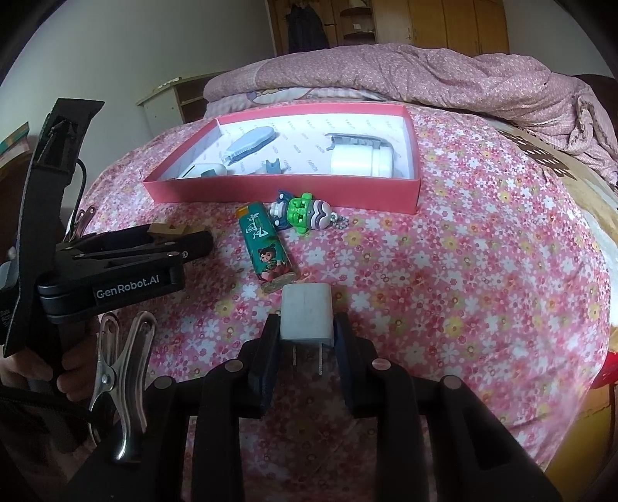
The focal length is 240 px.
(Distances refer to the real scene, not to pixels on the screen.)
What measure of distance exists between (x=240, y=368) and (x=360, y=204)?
139 mm

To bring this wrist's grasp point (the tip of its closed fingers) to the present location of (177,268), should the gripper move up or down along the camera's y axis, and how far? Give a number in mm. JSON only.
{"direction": "up", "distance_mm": 32}

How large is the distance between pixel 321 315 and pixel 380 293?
43 mm

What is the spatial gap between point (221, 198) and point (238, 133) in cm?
18.0

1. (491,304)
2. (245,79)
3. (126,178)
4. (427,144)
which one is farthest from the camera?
(245,79)

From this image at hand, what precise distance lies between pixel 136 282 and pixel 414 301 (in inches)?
5.83

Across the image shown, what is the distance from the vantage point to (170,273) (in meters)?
0.11

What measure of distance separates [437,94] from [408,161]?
0.54 meters

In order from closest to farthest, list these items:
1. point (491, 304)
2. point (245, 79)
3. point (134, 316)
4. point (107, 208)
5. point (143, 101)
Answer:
1. point (491, 304)
2. point (134, 316)
3. point (107, 208)
4. point (245, 79)
5. point (143, 101)

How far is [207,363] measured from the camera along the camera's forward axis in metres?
0.12

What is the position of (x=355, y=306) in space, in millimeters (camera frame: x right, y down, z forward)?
(26, 26, 130)

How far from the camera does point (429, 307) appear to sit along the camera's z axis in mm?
121

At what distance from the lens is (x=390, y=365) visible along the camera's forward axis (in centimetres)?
7.4

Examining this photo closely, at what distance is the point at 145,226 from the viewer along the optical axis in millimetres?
187

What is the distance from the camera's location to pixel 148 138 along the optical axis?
1245 mm

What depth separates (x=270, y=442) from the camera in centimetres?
9.0

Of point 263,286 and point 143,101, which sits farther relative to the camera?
point 143,101

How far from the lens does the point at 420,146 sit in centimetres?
22.6

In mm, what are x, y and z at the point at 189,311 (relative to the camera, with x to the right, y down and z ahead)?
(-80, 35, 143)

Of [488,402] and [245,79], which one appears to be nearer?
[488,402]

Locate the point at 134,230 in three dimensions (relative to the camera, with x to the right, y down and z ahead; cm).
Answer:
(-16.1, -2.7, 17.6)

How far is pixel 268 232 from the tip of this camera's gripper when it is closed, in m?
0.07

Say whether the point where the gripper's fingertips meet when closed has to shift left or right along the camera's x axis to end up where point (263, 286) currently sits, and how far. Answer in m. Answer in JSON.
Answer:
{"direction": "left", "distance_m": 0.029}

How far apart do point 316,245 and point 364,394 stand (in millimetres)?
108

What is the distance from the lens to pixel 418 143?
0.23 meters

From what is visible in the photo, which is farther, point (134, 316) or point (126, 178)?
point (126, 178)

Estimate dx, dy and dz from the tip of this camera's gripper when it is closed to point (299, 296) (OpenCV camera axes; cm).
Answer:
(-0.6, -1.8, -1.4)
